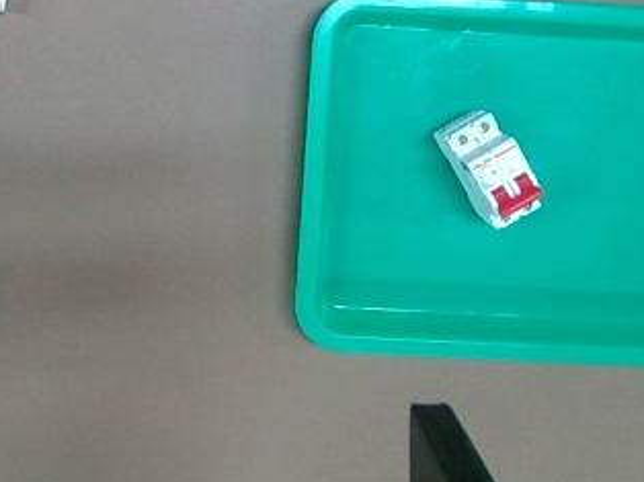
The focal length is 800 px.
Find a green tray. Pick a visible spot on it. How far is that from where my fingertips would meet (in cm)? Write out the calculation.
Where the fingertips would meet: pixel (176, 421), depth ≈ 16.4 cm
Green tray: pixel (314, 171), depth ≈ 56.7 cm
Ahead = object depth − fingertip depth = 56.7 − 16.4 = 40.3 cm
Right of the fingertips ≈ 7.2 cm
Down from the fingertips ≈ -3.2 cm
Distance = √(ahead² + right² + down²) = √(40.3² + 7.2² + (-3.2)²) = 41.1 cm
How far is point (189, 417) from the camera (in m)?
0.621
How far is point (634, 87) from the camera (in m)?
0.584
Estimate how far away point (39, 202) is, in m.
0.598
